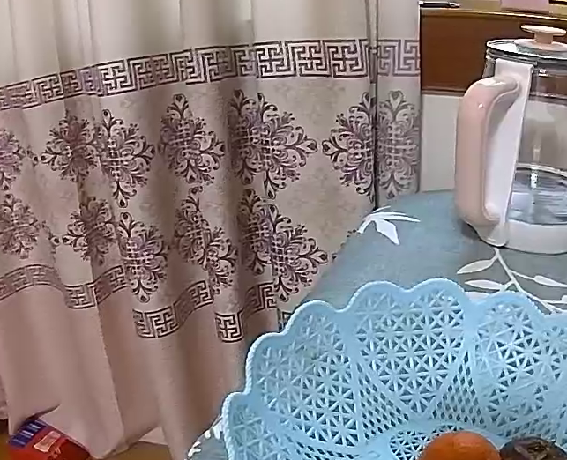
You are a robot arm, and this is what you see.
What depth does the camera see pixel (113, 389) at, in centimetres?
106.6 centimetres
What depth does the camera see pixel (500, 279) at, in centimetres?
41.0 centimetres
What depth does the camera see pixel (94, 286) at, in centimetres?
99.6 centimetres
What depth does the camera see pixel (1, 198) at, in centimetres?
104.8 centimetres
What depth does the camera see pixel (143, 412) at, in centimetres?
111.4 centimetres
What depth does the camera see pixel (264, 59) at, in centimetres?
69.9 centimetres
